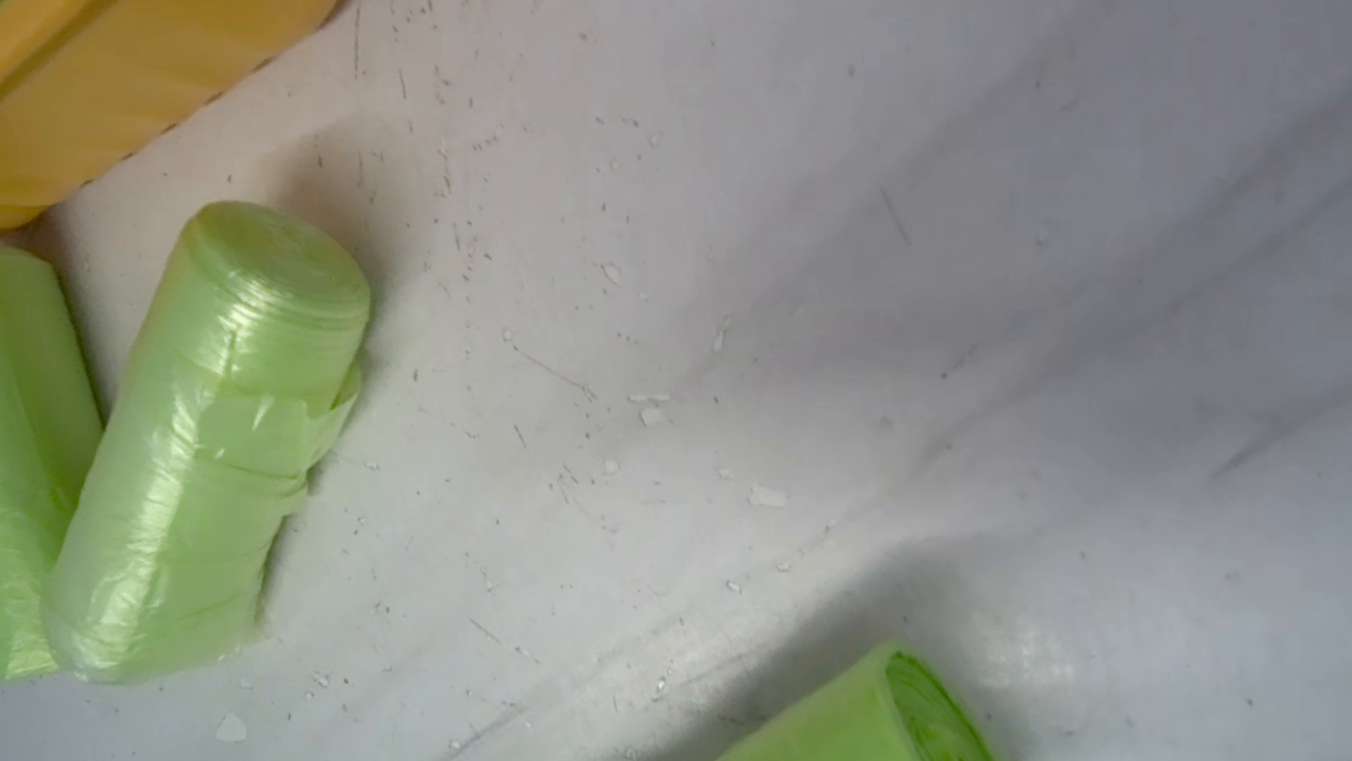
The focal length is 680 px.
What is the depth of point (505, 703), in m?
0.215
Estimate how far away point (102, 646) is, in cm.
20.5
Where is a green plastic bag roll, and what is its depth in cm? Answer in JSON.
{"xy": [237, 384], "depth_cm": 17.3}
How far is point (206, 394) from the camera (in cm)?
17.2
